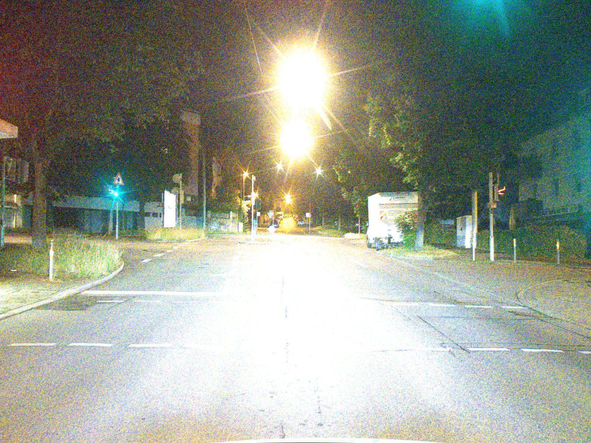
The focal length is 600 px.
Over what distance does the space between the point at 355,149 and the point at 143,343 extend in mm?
37234

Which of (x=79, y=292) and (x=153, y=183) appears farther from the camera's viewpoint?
(x=153, y=183)

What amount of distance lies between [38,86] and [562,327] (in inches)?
634

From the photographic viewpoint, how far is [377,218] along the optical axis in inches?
1292

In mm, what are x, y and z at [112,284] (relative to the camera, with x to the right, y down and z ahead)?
(-4360, 1429, 14294)

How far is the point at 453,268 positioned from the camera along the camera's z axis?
20.4m

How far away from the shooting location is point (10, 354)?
6.97 m

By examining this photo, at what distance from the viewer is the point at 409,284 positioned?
15.4m

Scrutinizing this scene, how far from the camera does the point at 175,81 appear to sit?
1997cm

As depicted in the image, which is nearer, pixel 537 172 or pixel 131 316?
pixel 131 316

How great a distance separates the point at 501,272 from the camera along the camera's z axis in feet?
59.4

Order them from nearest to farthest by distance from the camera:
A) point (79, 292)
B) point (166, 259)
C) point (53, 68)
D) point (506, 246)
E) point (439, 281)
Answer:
point (79, 292) < point (53, 68) < point (439, 281) < point (166, 259) < point (506, 246)

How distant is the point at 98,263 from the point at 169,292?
11.0 feet

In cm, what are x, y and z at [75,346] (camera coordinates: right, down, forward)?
(-269, 145, 732)

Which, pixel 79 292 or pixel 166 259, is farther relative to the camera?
pixel 166 259

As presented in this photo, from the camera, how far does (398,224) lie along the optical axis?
31.6 meters

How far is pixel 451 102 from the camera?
25145 mm

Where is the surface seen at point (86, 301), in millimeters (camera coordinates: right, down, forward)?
(-4056, 1471, 11619)

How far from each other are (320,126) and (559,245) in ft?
84.4

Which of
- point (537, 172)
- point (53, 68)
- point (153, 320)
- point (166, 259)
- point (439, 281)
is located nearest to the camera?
point (153, 320)

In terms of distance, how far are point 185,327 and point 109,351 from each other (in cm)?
170

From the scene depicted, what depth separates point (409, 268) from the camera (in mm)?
20446

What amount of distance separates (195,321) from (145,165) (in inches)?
1605
